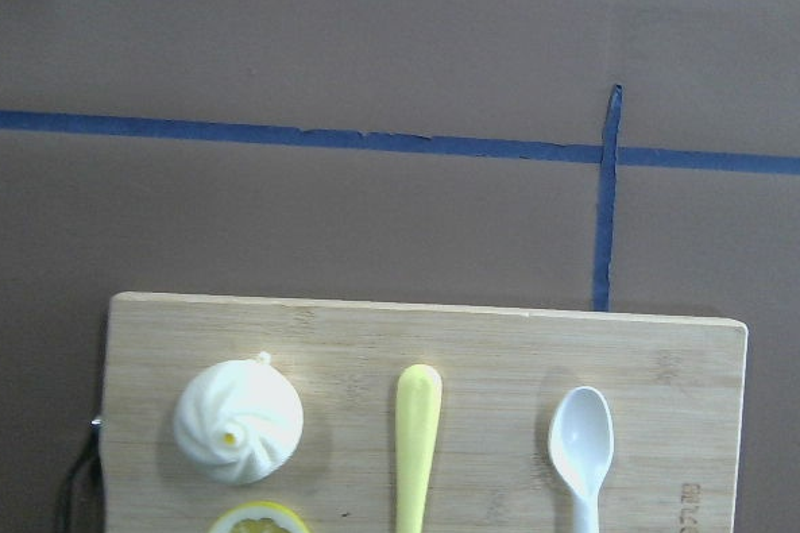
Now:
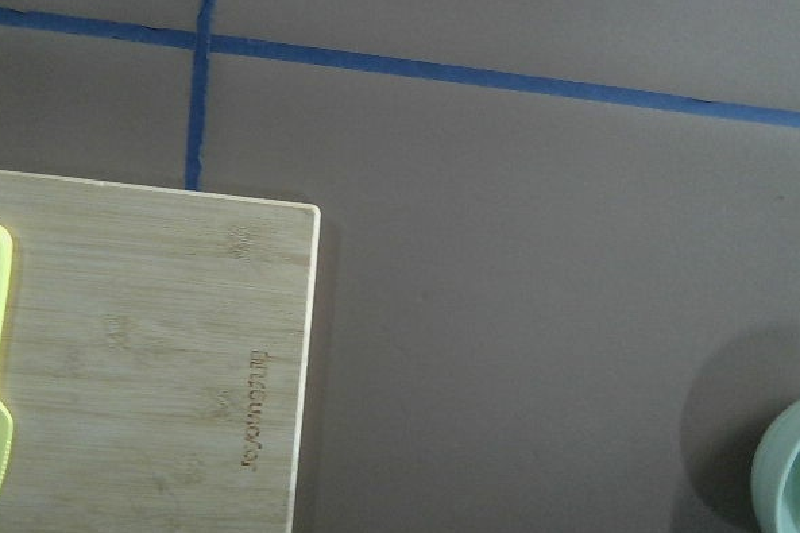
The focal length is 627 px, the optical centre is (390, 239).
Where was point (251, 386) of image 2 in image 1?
[682, 523]
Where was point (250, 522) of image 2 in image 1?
out of view
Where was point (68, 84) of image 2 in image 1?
[475, 208]
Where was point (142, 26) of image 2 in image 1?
[548, 143]
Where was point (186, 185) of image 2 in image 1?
[595, 305]
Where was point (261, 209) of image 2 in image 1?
[688, 331]
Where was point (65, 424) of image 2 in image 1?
out of view
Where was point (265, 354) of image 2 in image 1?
[696, 486]
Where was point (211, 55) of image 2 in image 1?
[618, 169]
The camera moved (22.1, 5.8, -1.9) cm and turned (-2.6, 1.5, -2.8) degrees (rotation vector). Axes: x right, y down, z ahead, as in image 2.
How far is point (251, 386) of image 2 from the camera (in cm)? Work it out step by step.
In image 1: (682, 523)
Lens distortion: small
Without the rotation = (682, 523) rotated by (2.6, -1.5, 2.8) degrees = (644, 499)
Disparity in x = 644 - 251 = 393 px
Pixels from centre = 644 - 390 = 254 px
Depth = (focal length · move right - pixels from centre · move ahead) / disparity = (627 · 22.1 - 254 · (-1.9)) / 393 = (13856.7 - (-482.6)) / 393 = 14339.3 / 393 = 36.5 cm
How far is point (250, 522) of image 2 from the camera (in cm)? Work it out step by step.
In image 1: out of view, so can't triangulate
Depth ≈ 37.1 cm
